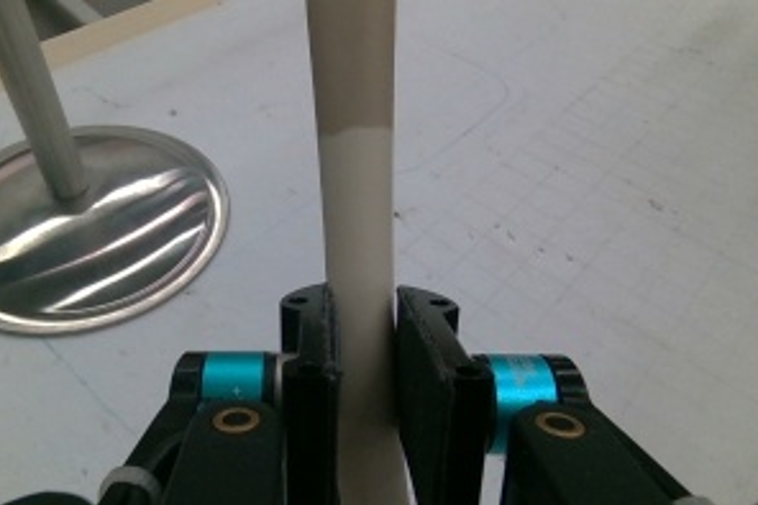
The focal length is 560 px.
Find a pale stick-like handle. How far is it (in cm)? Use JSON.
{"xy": [37, 108], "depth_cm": 22.7}
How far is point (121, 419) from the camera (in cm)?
21.6
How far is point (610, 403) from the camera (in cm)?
22.9
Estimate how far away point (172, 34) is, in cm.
39.7
